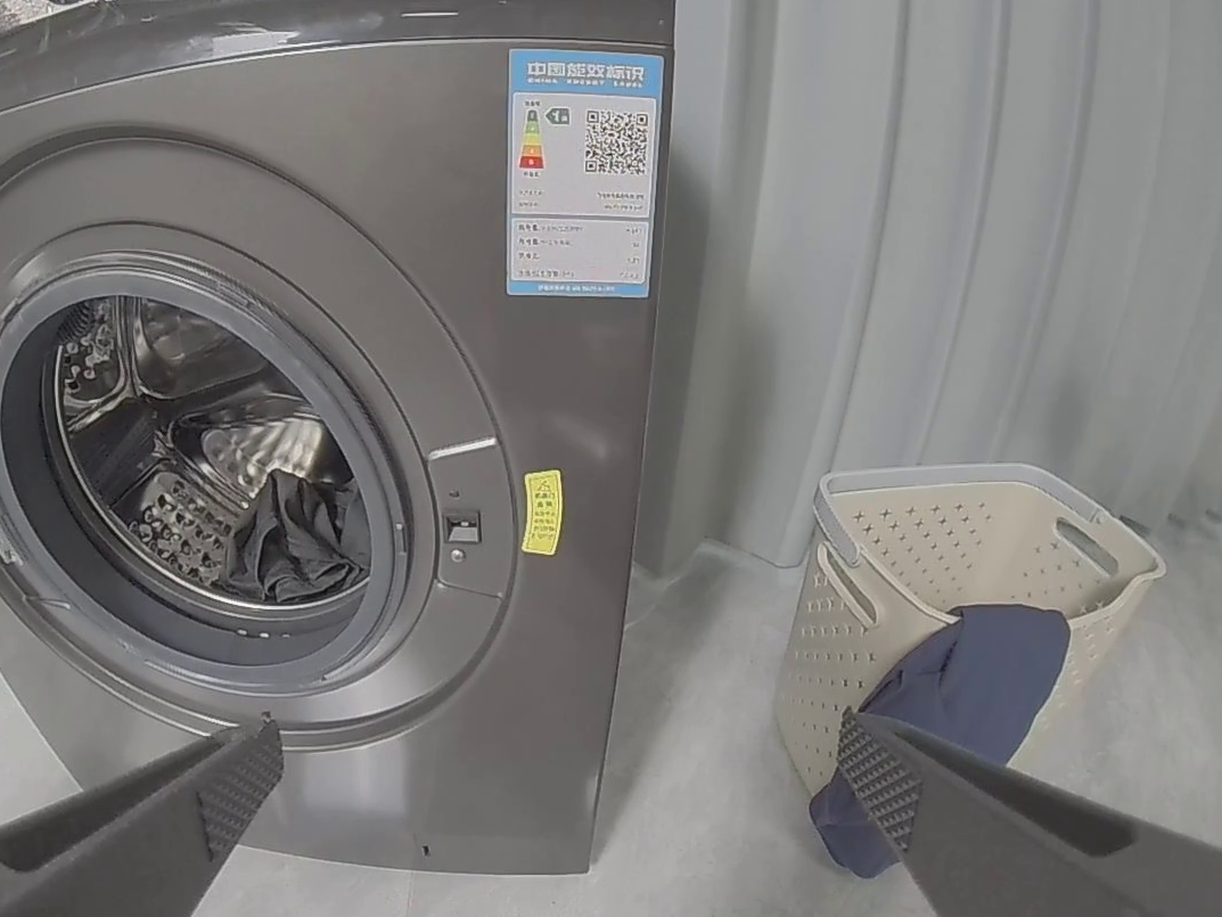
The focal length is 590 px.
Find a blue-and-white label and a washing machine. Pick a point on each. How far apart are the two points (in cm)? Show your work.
Blue-and-white label: pixel (583, 106), depth ≈ 23.3 cm
Washing machine: pixel (242, 179), depth ≈ 25.1 cm
Gap across the image ≈ 16.2 cm
Depth gap = 25.1 - 23.3 = 1.8 cm
Distance = sqrt(gap across the image^2 + depth gap^2) = sqrt(16.2^2 + 1.8^2) = 16.3 cm
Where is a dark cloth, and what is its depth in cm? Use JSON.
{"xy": [977, 684], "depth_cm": 40.1}
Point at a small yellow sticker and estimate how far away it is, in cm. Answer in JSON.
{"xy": [544, 489], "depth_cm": 31.6}
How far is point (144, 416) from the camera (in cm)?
59.4
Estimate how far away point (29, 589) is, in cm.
38.3
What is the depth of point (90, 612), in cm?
38.0
